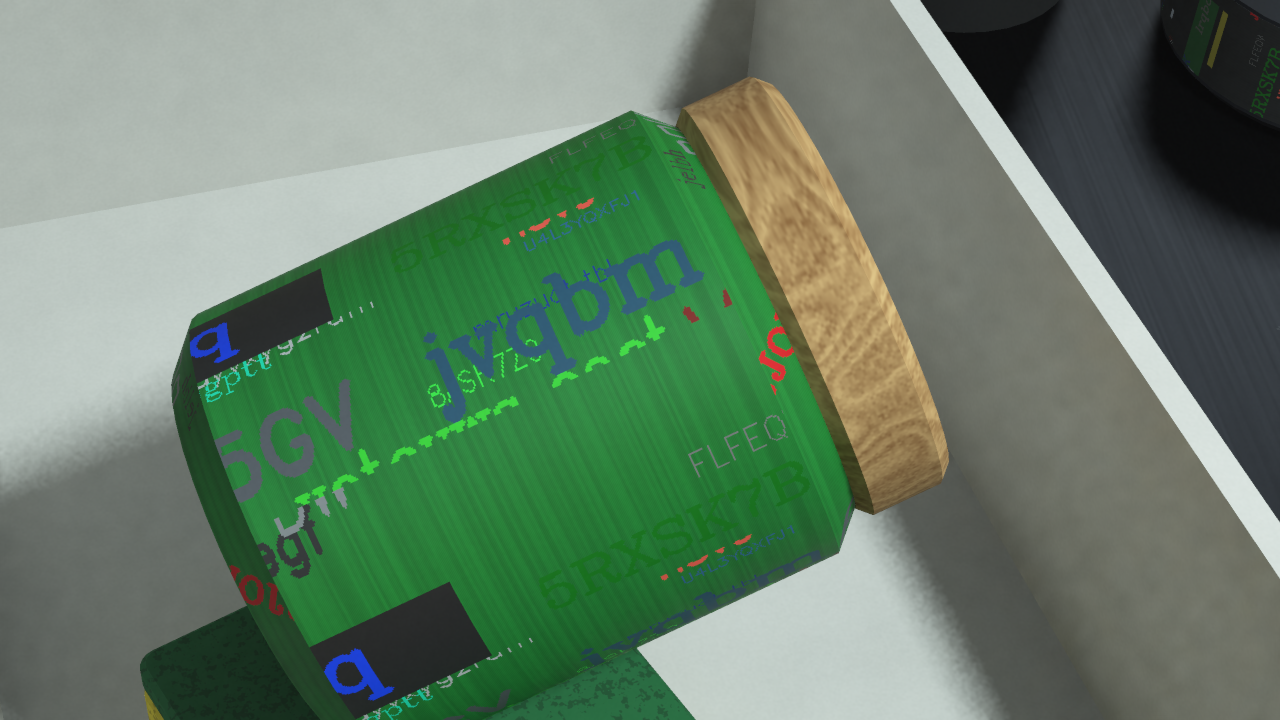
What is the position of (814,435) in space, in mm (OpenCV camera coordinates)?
(24, 10, 303)

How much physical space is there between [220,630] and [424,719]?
0.06 metres

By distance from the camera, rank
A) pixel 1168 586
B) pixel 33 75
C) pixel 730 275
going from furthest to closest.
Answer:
pixel 33 75 > pixel 1168 586 > pixel 730 275

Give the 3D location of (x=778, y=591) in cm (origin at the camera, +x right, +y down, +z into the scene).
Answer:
(2.6, 4.4, 41.9)

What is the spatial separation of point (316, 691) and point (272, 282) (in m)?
0.06

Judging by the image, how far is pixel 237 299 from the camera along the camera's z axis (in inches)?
12.66

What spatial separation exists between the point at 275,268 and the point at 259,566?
0.603ft

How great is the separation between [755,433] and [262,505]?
67mm

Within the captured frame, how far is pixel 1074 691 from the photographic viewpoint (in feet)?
1.34

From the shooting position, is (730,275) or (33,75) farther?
(33,75)

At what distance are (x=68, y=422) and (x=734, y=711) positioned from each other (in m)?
0.14

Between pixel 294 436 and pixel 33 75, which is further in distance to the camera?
pixel 33 75

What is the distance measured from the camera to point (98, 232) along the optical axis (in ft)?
1.56

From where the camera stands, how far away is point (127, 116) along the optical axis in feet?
1.53

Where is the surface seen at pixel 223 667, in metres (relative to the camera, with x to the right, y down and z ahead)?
(-0.067, 0.049, 0.355)

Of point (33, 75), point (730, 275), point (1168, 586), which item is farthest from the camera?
point (33, 75)

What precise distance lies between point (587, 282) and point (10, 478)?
0.578ft

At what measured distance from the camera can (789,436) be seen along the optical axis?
299mm

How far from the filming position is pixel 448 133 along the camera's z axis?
499mm

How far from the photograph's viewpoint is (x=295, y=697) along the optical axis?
35.2 centimetres

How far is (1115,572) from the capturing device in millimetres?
387

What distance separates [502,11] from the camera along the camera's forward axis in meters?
0.48

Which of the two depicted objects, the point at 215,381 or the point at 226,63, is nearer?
the point at 215,381
